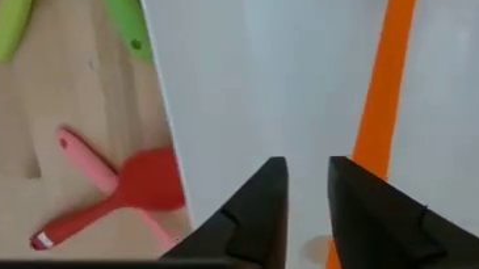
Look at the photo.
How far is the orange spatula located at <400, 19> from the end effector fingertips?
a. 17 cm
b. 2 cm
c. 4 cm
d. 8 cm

d

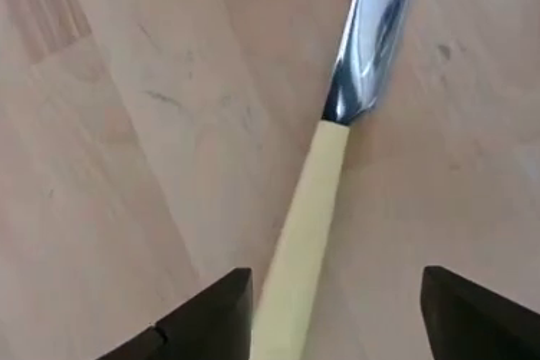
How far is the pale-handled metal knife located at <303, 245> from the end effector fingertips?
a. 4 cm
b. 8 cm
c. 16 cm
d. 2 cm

a

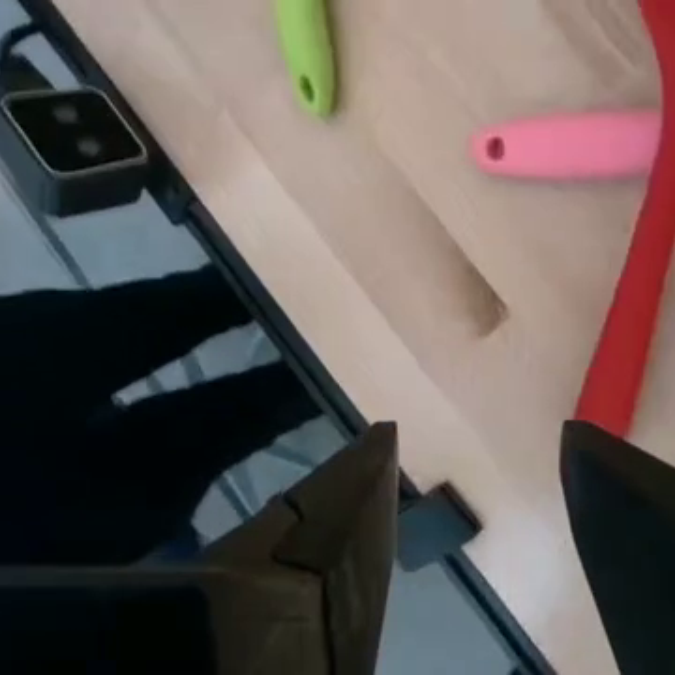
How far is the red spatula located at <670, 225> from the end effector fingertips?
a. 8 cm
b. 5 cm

a

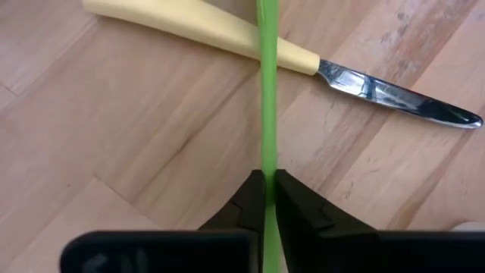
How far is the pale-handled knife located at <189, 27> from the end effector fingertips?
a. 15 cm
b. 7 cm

b

